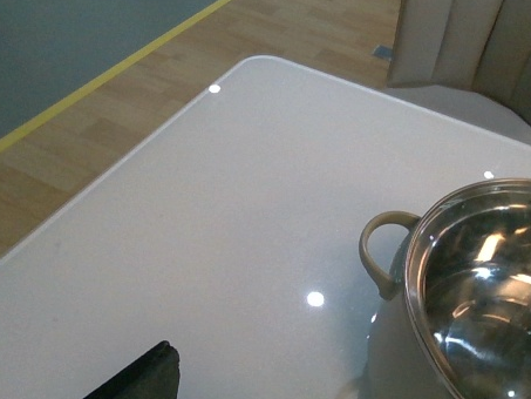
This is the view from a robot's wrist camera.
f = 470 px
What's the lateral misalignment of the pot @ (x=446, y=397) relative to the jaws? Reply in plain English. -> Roughly 5.9 centimetres to the right.
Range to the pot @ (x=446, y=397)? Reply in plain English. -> 26.4 centimetres from the camera.
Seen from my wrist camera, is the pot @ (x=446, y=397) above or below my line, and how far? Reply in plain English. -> 12.9 centimetres down in the wrist view.
